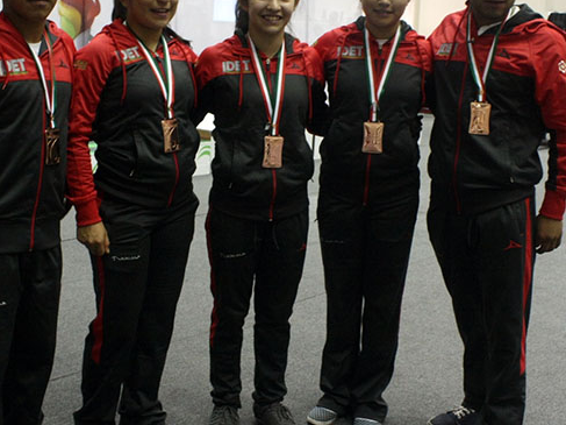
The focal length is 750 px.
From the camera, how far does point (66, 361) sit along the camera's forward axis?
2.82m

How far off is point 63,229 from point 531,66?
3.39 metres

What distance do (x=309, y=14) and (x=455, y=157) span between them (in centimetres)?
839

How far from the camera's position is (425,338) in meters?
3.23

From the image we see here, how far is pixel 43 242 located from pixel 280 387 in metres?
0.92

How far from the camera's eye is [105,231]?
1.99m

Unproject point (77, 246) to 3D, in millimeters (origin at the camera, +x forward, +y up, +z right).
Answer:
(4308, -196, -1193)

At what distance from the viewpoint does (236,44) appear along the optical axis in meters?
2.16

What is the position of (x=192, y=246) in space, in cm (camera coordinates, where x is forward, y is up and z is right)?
(442, -20, -53)

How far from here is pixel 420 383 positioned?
2805mm

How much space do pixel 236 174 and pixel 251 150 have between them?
8 centimetres

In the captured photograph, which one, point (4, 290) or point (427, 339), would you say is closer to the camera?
point (4, 290)

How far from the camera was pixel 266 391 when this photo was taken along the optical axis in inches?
93.4

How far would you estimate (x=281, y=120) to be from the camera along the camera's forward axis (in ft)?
7.08

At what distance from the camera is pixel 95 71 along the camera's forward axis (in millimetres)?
1934

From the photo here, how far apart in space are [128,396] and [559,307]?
229 centimetres

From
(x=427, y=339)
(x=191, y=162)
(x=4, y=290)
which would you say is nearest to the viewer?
(x=4, y=290)

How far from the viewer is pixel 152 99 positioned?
199 centimetres

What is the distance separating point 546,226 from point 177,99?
108 centimetres

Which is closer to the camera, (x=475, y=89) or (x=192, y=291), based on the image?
(x=475, y=89)

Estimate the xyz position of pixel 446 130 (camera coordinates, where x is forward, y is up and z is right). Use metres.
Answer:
(2.15, 0.23, 0.46)

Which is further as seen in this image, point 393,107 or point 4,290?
point 393,107

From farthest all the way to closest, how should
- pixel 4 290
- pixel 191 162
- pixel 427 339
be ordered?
1. pixel 427 339
2. pixel 191 162
3. pixel 4 290
